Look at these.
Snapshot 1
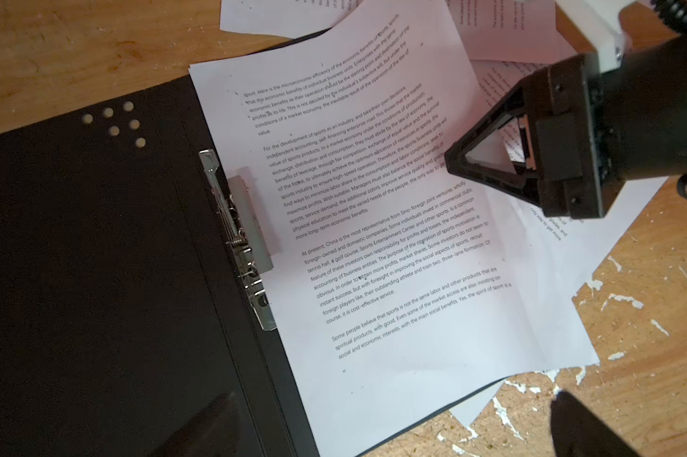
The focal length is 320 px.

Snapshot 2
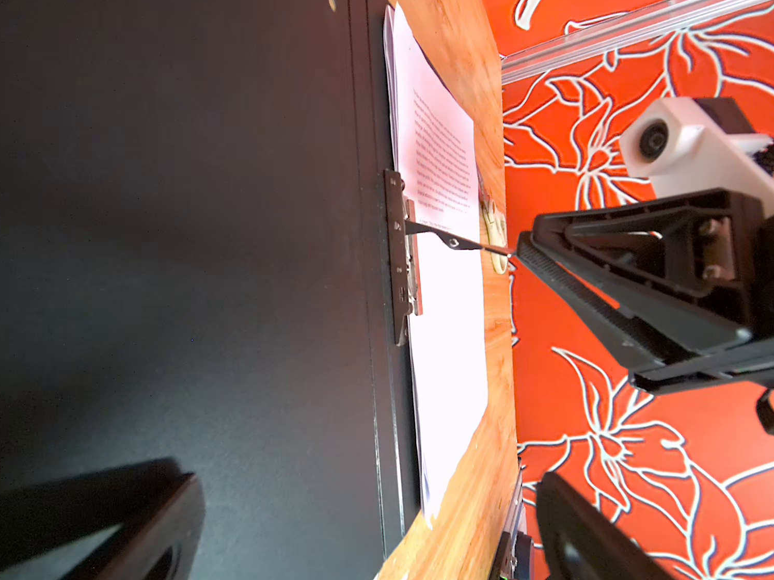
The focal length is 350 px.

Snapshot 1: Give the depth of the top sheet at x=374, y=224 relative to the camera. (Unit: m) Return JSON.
{"result_m": 0.26}
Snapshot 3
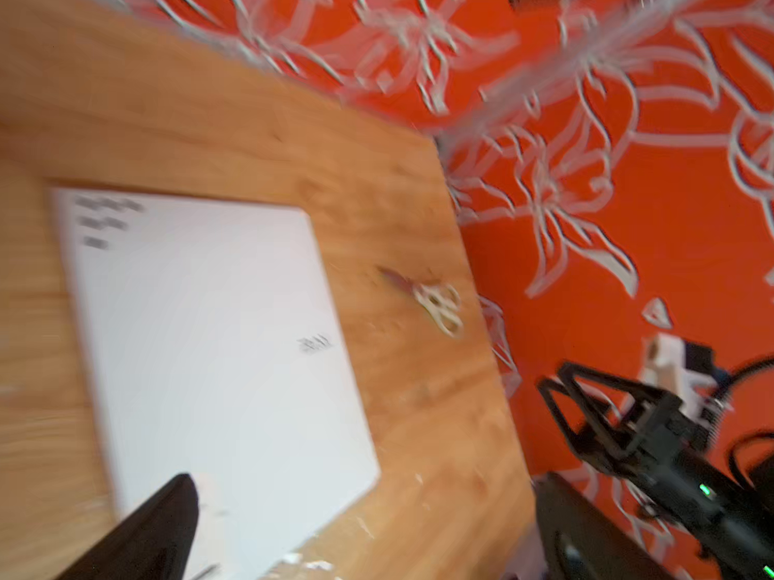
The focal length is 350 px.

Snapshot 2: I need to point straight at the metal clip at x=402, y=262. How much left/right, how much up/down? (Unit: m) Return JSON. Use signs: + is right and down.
{"right_m": 0.03, "down_m": -0.01}
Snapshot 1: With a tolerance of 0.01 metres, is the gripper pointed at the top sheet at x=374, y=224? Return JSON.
{"result": false}
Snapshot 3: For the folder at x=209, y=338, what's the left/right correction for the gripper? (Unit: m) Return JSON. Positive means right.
{"right_m": -0.14}
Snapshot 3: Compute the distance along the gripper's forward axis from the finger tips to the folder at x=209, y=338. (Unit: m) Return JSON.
{"result_m": 0.21}
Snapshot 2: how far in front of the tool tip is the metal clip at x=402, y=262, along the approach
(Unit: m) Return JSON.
{"result_m": 0.14}
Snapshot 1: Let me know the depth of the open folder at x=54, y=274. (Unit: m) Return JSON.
{"result_m": 0.23}
